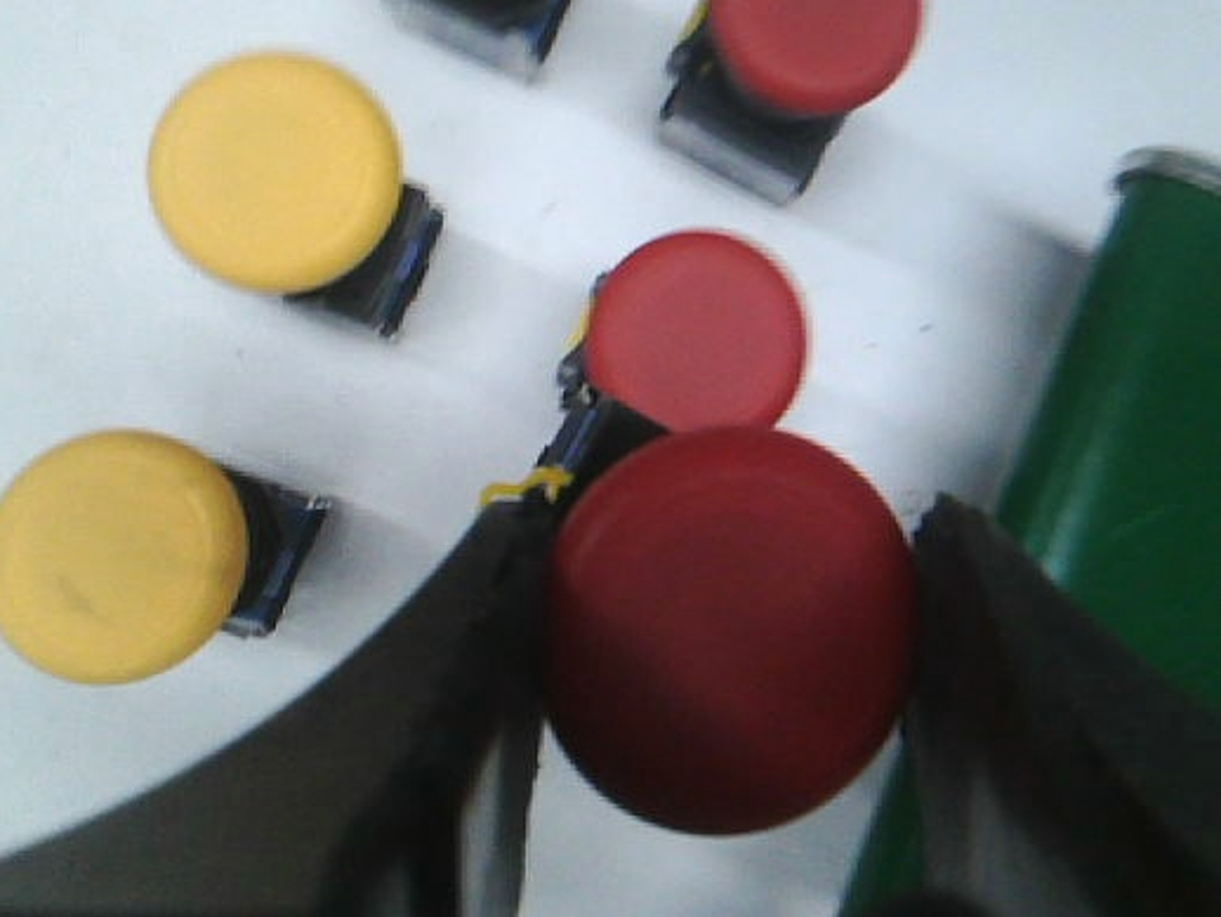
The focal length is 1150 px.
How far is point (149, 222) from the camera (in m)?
0.253
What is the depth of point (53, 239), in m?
0.249
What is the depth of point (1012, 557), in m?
0.111
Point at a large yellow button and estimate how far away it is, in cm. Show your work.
Position in the image: (114, 548)
Endpoints: (114, 432), (114, 682)
Apparent size = 682 - 432 = 250 px
Physical size ≈ 3.8 cm
Distance = focal length * physical size / apparent size = 1150 * 3.8 / 250 = 17.5 cm
